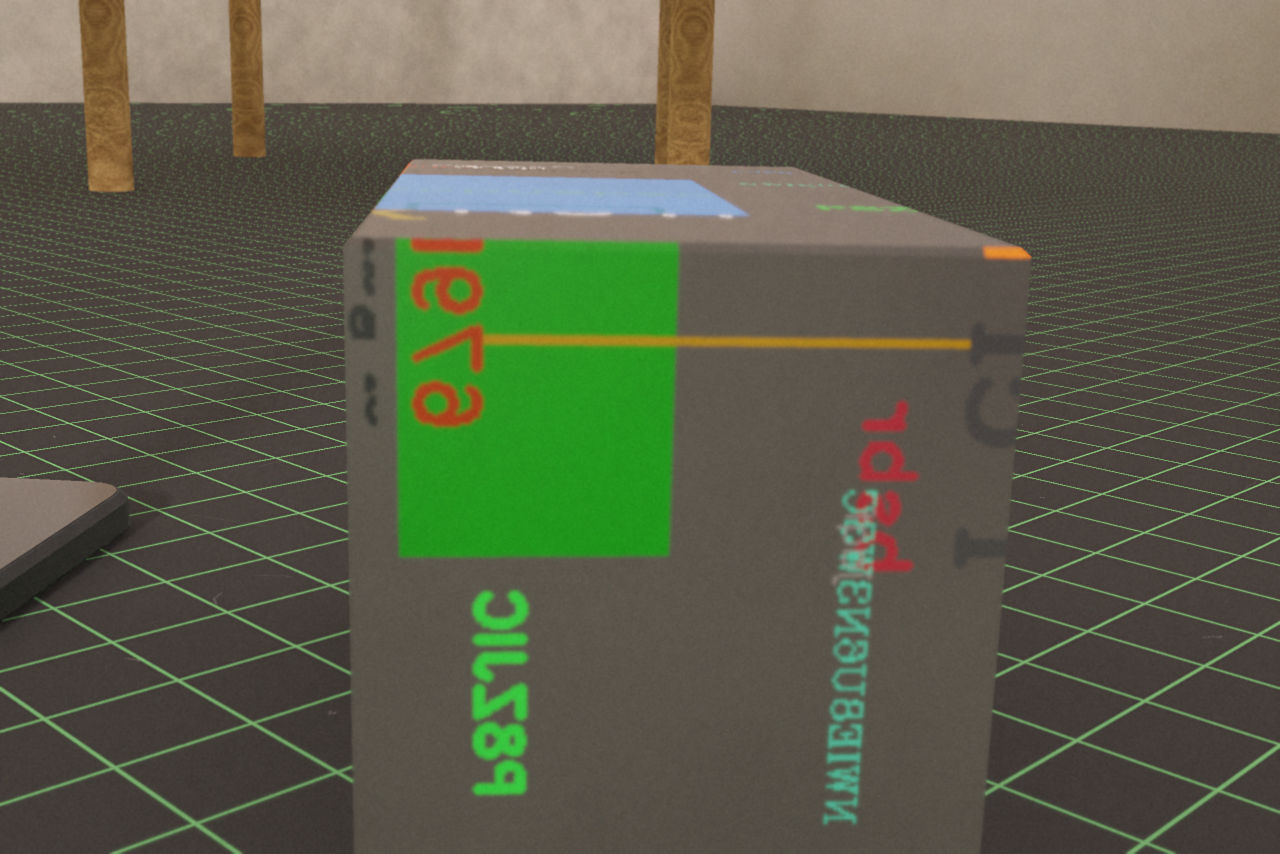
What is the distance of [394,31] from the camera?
3060 mm

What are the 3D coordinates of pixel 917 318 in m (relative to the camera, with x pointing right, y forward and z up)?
(0.026, 0.143, 0.010)

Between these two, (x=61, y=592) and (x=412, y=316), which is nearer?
(x=412, y=316)

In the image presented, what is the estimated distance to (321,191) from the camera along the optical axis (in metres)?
1.036

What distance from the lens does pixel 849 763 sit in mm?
153

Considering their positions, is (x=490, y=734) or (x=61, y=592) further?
(x=61, y=592)

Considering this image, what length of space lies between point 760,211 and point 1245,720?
0.363 ft

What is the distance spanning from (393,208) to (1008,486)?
0.232 feet

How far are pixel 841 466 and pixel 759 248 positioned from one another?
0.022 meters

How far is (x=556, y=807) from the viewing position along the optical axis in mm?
151

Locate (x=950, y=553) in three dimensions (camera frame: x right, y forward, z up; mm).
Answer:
(30, 149, -12)

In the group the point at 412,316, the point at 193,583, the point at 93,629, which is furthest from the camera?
the point at 193,583

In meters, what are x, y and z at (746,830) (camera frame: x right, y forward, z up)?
(0.011, 0.153, -0.041)

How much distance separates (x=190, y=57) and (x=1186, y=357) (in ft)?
8.343

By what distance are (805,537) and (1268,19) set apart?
2890 millimetres

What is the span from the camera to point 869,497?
0.480 feet

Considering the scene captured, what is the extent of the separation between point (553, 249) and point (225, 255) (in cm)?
58.9

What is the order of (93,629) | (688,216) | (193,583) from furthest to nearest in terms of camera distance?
1. (193,583)
2. (93,629)
3. (688,216)

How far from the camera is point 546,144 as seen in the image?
1.704m

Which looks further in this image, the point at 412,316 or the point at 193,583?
the point at 193,583

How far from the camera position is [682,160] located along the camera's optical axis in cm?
99.2

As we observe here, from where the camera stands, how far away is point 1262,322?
1.918 ft

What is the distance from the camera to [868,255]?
141mm
